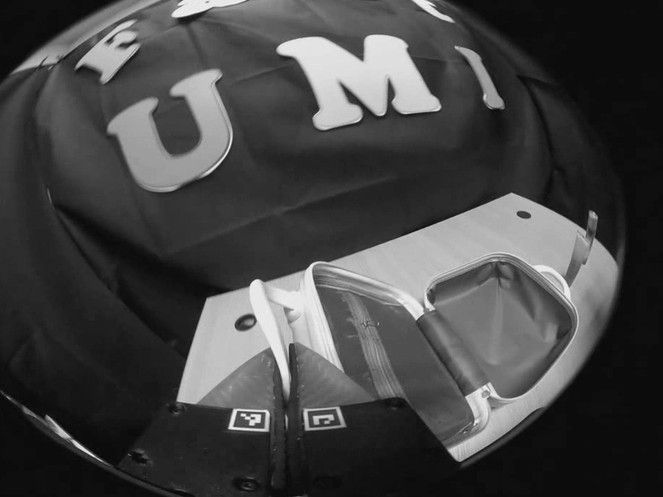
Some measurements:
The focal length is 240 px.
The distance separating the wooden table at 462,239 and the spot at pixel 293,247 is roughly 16.5in.
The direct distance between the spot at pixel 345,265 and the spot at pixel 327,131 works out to 12.9in.
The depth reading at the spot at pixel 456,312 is 12.6in.
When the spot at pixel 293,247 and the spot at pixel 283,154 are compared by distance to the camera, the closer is the spot at pixel 283,154.
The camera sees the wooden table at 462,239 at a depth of 20.3in.
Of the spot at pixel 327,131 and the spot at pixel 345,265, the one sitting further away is the spot at pixel 345,265.
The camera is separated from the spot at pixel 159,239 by 15.7in.
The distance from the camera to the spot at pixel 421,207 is 21.7in.
